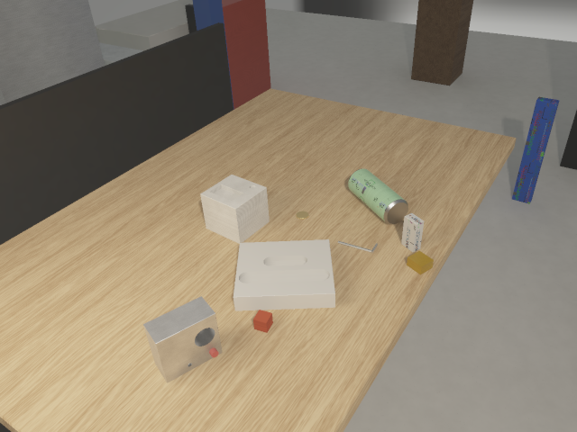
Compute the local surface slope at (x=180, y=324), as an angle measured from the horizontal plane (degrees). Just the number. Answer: 1
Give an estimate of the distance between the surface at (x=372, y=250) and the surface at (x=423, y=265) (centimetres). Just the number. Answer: 9
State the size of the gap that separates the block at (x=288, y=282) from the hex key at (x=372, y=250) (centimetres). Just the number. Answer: 3
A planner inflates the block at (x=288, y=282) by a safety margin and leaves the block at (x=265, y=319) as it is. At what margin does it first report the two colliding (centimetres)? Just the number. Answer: 2
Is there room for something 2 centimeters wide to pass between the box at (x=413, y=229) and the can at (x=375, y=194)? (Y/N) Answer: Y
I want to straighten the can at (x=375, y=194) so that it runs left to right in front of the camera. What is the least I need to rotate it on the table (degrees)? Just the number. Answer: 65
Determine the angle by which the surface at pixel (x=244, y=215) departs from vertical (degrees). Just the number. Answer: 0
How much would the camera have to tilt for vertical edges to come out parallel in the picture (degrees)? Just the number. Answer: 35
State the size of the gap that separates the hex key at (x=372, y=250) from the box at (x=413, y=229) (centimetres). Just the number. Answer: 4
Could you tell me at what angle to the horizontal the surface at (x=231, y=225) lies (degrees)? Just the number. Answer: 90
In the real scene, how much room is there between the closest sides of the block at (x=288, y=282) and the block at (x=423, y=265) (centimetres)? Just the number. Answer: 12
